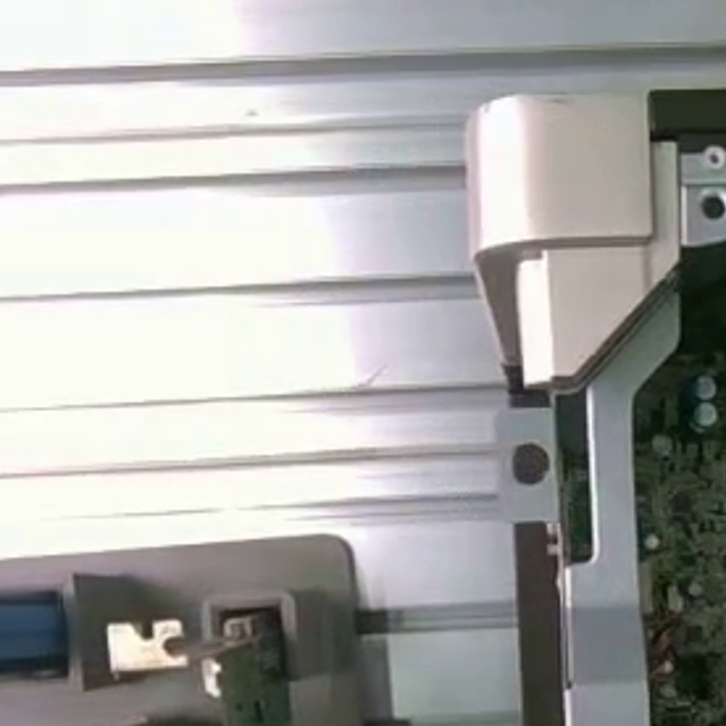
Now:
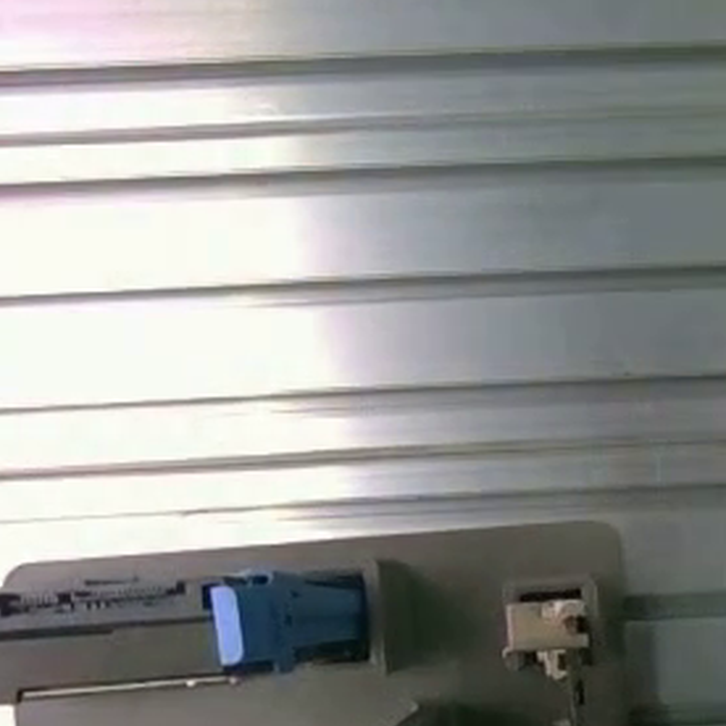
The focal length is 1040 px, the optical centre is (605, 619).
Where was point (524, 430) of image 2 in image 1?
[257, 442]
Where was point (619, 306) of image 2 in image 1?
[352, 317]
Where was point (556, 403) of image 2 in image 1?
[289, 416]
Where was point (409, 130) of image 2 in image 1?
[140, 141]
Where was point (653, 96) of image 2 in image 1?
[386, 105]
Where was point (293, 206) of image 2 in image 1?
[24, 218]
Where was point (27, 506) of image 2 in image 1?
out of view
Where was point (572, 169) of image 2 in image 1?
[304, 180]
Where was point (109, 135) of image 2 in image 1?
out of view
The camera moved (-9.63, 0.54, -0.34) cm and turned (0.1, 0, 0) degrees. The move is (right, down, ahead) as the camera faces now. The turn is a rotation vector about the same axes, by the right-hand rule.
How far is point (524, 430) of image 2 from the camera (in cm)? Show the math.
Match in image 1: (257, 442)
Lens distortion: small
With the camera's turn undone = (257, 442) rotated by (-0.1, 0, 0) degrees = (257, 444)
Shift in x = 257 - 524 = -267 px
Pixels from centre = 257 - 605 = -348 px
Depth = (focal length * move right - pixels from centre * move ahead) / shift = (1040 * (-9.63) - (-348) * (-0.34)) / (-267) = (-10015.2 - 118.32) / (-267) = -10133.52 / (-267) = 38.0 cm
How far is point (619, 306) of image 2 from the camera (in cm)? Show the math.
Match in image 1: (352, 317)
Lens distortion: small
With the camera's turn undone = (352, 317) rotated by (-0.1, 0, 0) degrees = (352, 319)
Shift in x = 352 - 619 = -267 px
Pixels from centre = 352 - 605 = -253 px
Depth = (focal length * move right - pixels from centre * move ahead) / shift = (1040 * (-9.63) - (-253) * (-0.34)) / (-267) = (-10015.2 - 86.02) / (-267) = -10101.22 / (-267) = 37.8 cm
